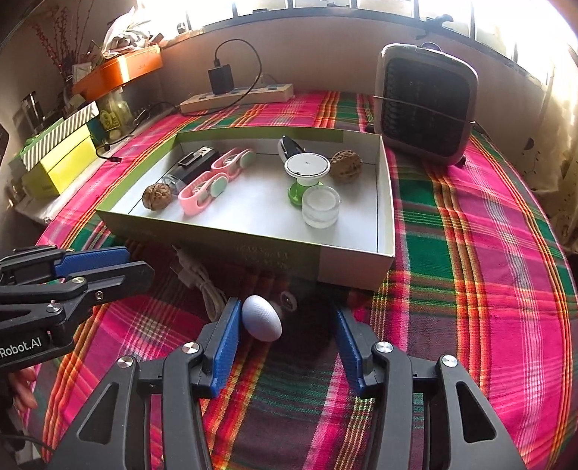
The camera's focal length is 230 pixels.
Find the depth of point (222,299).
around 5.1 inches
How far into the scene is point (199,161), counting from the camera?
around 8.6 inches
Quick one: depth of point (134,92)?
around 16.2 inches
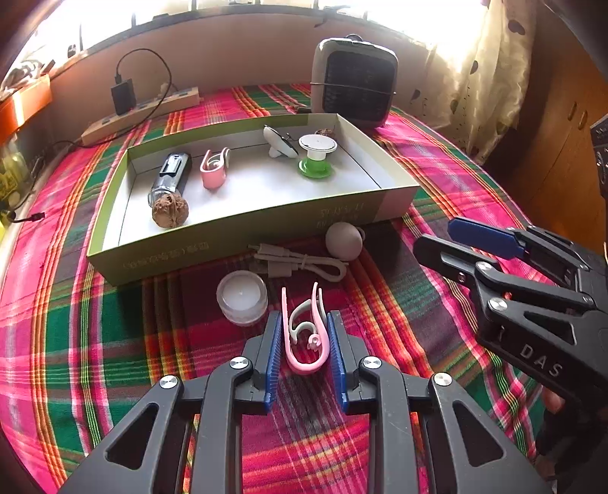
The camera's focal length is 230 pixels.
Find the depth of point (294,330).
around 4.5 inches
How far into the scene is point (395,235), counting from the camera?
around 7.1 inches
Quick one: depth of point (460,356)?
around 4.8 inches
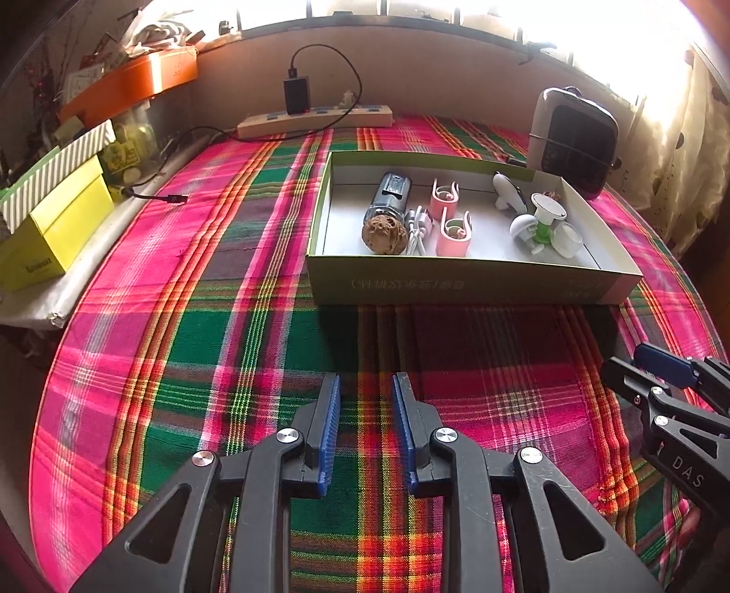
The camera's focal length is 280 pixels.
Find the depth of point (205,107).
around 15.4 inches
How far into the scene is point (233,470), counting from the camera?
around 2.6 inches
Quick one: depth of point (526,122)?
around 17.4 inches
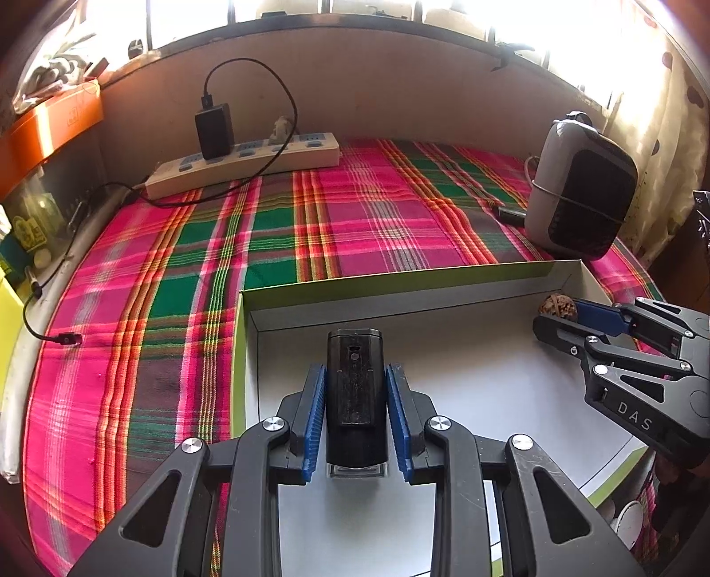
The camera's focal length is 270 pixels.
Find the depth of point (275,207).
around 9.4 inches
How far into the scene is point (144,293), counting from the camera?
around 6.6 inches
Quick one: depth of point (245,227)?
around 8.6 inches
